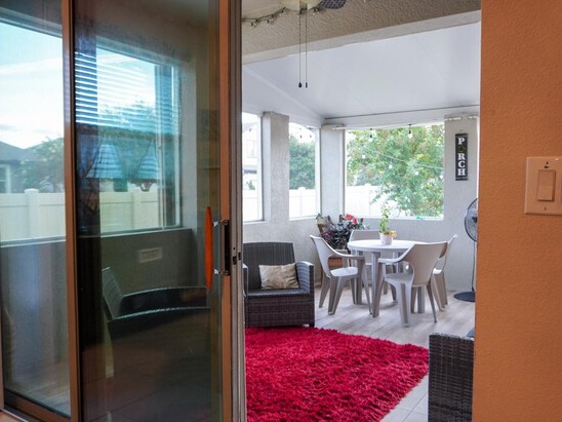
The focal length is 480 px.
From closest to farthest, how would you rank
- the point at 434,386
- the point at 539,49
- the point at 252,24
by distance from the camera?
the point at 539,49 < the point at 434,386 < the point at 252,24

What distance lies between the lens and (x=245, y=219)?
19.8 feet

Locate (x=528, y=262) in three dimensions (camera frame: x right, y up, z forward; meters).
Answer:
(0.53, -0.11, 1.03)

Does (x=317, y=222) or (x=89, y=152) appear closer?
(x=89, y=152)

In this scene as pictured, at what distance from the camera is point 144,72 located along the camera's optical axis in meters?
1.77

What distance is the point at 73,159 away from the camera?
208cm

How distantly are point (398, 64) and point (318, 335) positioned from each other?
310 centimetres

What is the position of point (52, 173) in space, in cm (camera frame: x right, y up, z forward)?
(-107, 18, 225)

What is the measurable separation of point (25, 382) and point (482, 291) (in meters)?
2.38

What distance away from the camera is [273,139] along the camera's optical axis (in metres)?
6.20

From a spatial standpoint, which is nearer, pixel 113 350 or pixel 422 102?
pixel 113 350

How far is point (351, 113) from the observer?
6942 millimetres

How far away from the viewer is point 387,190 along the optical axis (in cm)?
700

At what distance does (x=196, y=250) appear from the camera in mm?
1664

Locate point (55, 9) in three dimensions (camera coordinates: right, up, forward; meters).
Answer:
(-1.02, 0.91, 2.18)

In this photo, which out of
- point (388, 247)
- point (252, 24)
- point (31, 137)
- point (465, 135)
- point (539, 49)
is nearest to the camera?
point (539, 49)

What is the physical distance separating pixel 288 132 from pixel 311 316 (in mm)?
2889

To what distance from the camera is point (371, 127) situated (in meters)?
6.97

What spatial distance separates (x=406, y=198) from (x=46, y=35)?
5.45 meters

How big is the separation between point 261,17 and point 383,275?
2.88 meters

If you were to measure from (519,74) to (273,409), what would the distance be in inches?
90.7

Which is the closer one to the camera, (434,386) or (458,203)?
(434,386)

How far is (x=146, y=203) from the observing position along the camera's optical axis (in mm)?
1795
